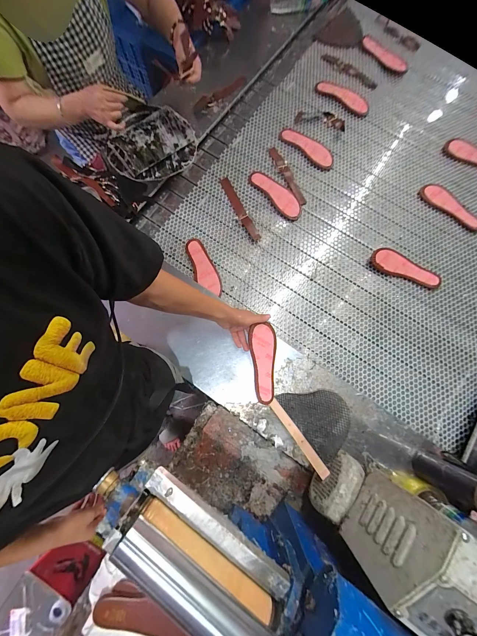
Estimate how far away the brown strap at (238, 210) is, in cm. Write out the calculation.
Endpoints: (221, 179), (257, 241)
Real span ≈ 24.1 cm
Apparent span = √((257 − 221)² + (241 − 179)²) = 72 px
Focal length ≈ 240 px
Depth = focal length × real span / apparent span = 240 × 24.1 / 72 = 80.3 cm
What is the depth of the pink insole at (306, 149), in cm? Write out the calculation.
Endpoints: (283, 129), (332, 166)
Real span ≈ 21.4 cm
Apparent span = √((332 − 283)² + (166 − 129)²) = 61 px
Depth = focal length × real span / apparent span = 240 × 21.4 / 61 = 84.2 cm
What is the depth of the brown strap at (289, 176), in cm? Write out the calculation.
Endpoints: (270, 148), (305, 204)
Real span ≈ 22.6 cm
Apparent span = √((305 − 270)² + (204 − 148)²) = 66 px
Depth = focal length × real span / apparent span = 240 × 22.6 / 66 = 82.2 cm
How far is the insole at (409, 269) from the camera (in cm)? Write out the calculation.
Endpoints: (371, 254), (441, 282)
Real span ≈ 23.6 cm
Apparent span = √((441 − 371)² + (282 − 254)²) = 75 px
Depth = focal length × real span / apparent span = 240 × 23.6 / 75 = 75.5 cm
